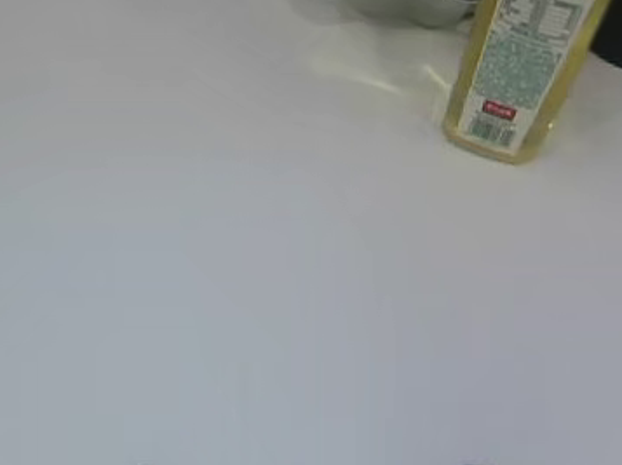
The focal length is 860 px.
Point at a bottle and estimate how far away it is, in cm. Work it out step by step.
Position in the image: (532, 37)
Edge pixels: (478, 8), (589, 46)
Apparent size = sqrt((589 - 478)^2 + (46 - 8)^2) = 117 px
Actual size: about 5.9 cm
Distance = focal length * actual size / apparent size = 860 * 5.9 / 117 = 43.4 cm
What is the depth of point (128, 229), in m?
0.451
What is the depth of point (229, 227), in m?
0.458
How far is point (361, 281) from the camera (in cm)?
44.4
